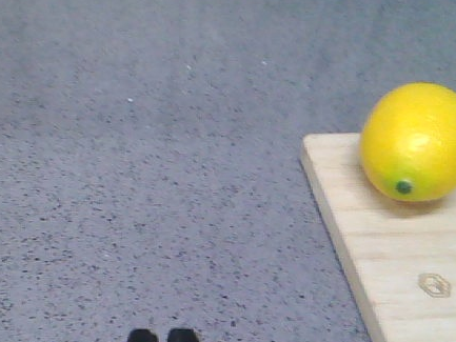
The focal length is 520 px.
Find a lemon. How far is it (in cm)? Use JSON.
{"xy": [418, 145], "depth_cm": 29.6}
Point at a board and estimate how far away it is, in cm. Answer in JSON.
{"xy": [420, 261], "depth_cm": 30.6}
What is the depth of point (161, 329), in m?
0.290
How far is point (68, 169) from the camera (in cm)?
37.9
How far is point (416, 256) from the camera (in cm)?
30.8
